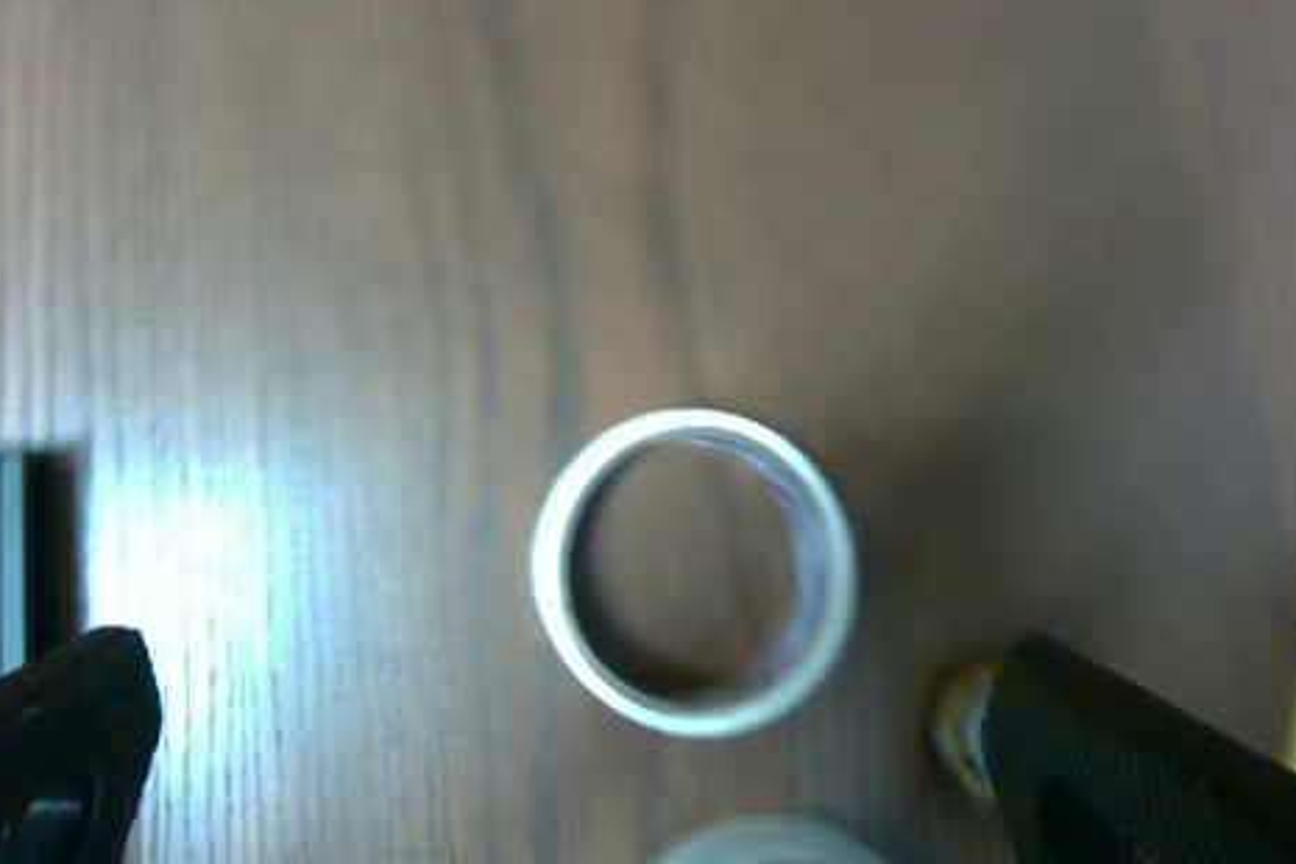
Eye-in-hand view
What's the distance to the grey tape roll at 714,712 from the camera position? 27cm, roughly.
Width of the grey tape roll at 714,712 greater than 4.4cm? yep
